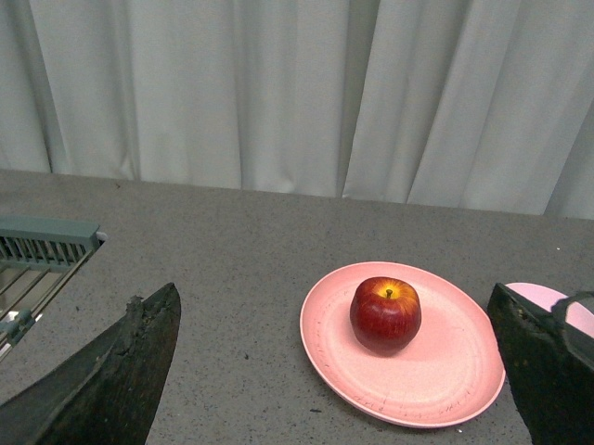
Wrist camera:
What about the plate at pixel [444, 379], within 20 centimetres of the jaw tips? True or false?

False

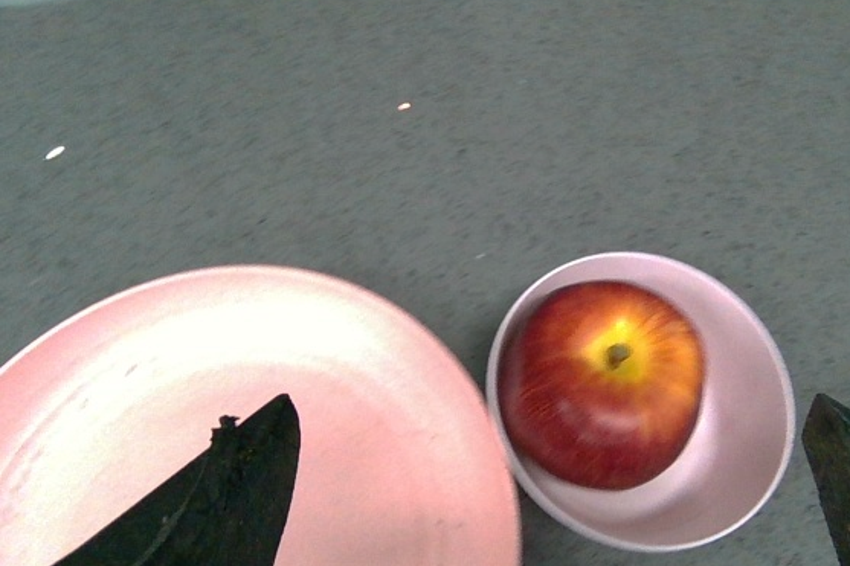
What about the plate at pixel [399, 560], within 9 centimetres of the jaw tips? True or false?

False

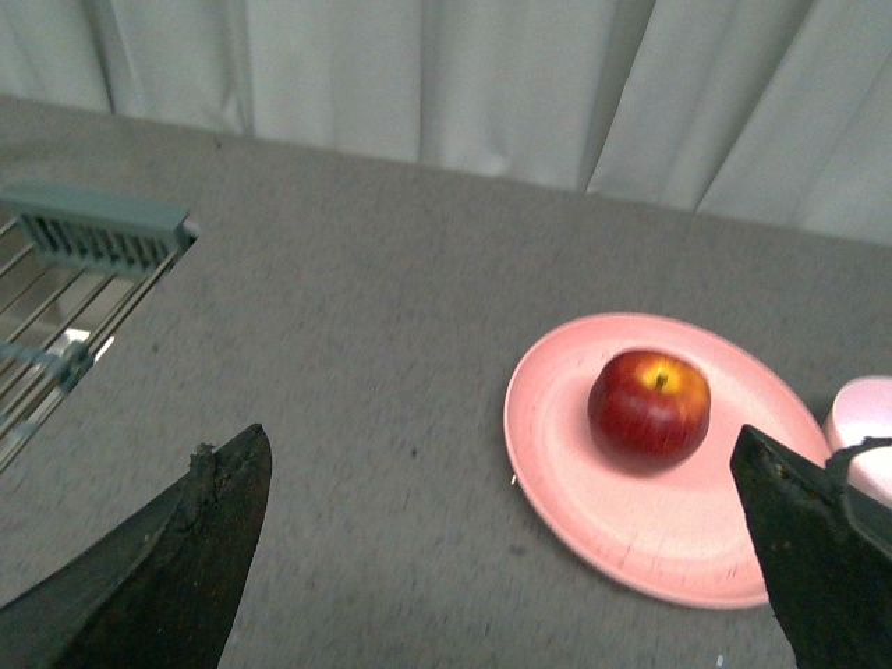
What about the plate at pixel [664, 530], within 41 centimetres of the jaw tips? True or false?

True

